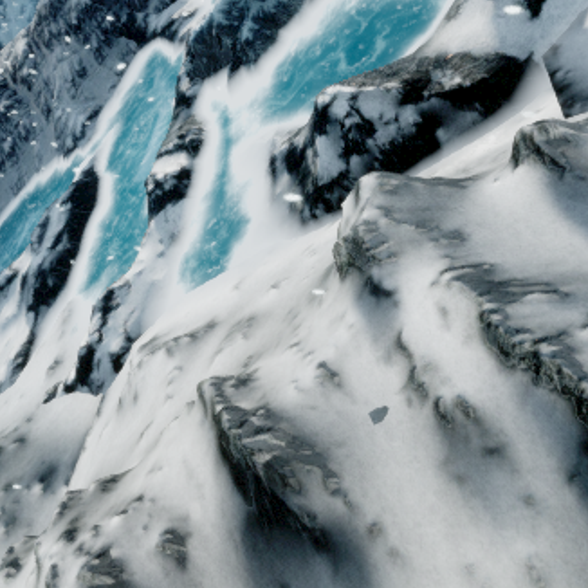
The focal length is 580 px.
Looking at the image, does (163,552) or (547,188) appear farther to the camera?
(163,552)

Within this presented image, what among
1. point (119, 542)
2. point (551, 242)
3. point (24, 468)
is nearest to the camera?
point (551, 242)

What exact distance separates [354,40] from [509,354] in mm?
4950

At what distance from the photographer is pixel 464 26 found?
4.29 metres

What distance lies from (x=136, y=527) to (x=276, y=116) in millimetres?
4638

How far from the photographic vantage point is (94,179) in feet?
29.5

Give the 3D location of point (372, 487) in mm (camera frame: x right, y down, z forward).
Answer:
(323, 809, 2458)

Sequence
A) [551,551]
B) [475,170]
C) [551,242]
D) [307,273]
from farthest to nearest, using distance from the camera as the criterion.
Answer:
[307,273]
[475,170]
[551,242]
[551,551]

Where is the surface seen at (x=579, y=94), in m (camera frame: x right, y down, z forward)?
(1.65, -1.16, 3.38)

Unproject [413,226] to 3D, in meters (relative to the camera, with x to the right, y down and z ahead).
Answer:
(0.58, -0.33, 2.84)

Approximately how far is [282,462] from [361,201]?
1.41 metres

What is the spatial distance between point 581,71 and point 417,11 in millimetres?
2542

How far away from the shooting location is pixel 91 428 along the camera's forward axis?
5.68 m

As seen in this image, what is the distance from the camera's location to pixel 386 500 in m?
2.41

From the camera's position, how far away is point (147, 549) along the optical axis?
2.93 meters

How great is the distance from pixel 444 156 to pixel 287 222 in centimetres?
153

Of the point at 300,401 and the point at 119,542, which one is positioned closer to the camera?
the point at 300,401

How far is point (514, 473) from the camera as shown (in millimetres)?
2097

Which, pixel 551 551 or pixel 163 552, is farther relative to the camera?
pixel 163 552

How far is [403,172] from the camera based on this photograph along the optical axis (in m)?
4.28

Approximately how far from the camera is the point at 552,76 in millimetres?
3660

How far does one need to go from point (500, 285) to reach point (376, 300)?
1.94 ft

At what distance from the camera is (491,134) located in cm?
392
